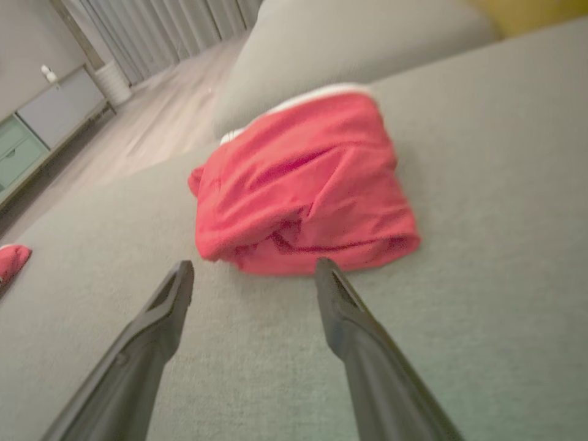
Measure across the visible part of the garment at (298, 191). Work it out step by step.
Real size ≈ 14.4 cm
Endpoints: (196, 222), (396, 163)
Size in pixels = √((396 - 196)² + (222 - 163)²) = 209 px
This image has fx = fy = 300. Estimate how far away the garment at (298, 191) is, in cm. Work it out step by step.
Distance from the camera = focal length · real size / size in pixels = 300 · 14.4 / 209 = 20.7 cm
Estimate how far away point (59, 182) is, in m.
2.156
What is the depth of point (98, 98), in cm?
276.9
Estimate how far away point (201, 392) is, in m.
0.196
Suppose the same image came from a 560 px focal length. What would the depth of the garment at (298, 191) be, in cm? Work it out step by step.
Distance from the camera = focal length · real size / size in pixels = 560 · 14.4 / 209 = 38.6 cm
